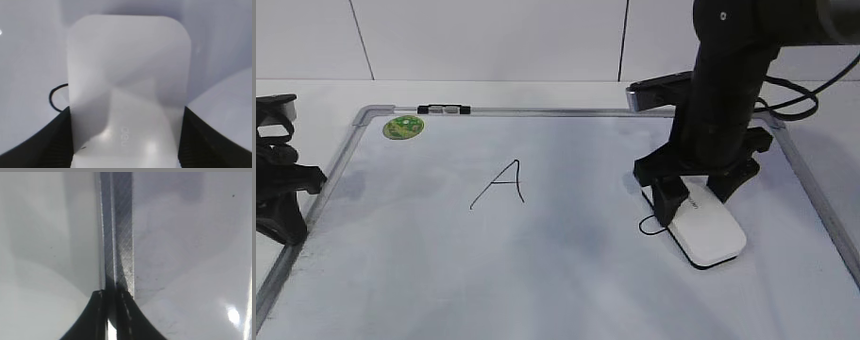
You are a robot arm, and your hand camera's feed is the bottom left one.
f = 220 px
Q1. Which way is the frame strip at 118,229 from the fingertips, left or right, and how far? No need to be exact.
A1. Roughly 3 millimetres right for the frame strip at 118,229.

Q2. What is the distance between the camera and the frame strip at 118,229? No need to be exact.
A2. About 115 millimetres.

